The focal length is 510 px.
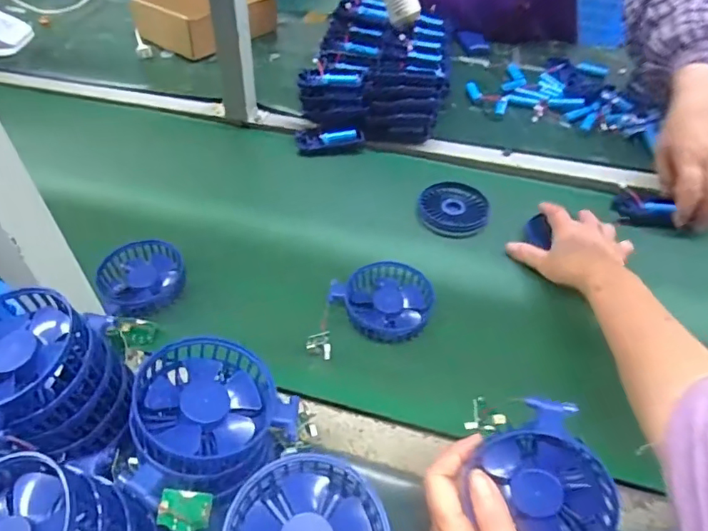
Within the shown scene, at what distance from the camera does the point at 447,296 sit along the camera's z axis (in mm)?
600

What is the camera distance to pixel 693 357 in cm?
40.2

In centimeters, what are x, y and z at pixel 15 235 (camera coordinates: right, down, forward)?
(-23.0, -2.0, 33.5)

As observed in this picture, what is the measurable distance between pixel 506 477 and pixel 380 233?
0.372 meters

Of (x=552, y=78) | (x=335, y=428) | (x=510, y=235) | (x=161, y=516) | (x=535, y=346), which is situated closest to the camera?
(x=161, y=516)

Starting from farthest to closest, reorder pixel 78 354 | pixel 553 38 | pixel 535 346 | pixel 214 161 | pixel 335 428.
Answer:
pixel 553 38 > pixel 214 161 > pixel 535 346 > pixel 335 428 > pixel 78 354

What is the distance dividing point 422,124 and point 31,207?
511 mm

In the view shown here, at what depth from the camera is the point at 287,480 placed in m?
0.304

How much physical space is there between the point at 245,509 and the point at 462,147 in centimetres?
56.8

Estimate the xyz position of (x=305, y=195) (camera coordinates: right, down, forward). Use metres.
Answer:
(-0.066, -0.095, 0.695)

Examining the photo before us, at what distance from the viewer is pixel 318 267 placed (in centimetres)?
60.5

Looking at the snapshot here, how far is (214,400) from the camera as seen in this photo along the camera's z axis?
0.332 m

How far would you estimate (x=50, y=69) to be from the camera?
0.819m

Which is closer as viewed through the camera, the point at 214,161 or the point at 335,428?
the point at 335,428

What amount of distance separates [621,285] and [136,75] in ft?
2.516

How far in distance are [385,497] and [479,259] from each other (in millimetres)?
312

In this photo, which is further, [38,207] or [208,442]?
[38,207]

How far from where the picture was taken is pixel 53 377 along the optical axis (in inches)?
12.27

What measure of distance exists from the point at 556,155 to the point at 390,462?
0.503 meters

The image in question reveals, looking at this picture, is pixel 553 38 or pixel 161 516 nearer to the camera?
pixel 161 516

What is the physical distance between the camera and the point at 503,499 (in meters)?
0.335

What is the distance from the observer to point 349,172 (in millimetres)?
718

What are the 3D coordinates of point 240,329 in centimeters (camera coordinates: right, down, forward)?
(-11.8, 6.6, 52.2)
